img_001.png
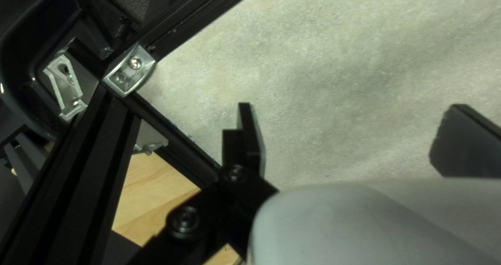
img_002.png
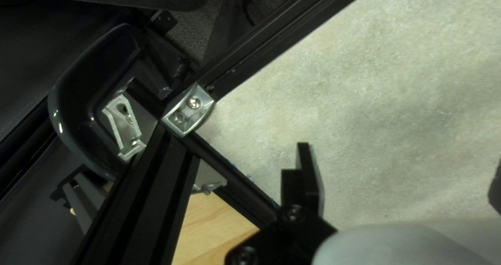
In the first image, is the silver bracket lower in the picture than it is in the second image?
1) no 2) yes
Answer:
1
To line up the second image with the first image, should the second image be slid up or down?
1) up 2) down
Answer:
1
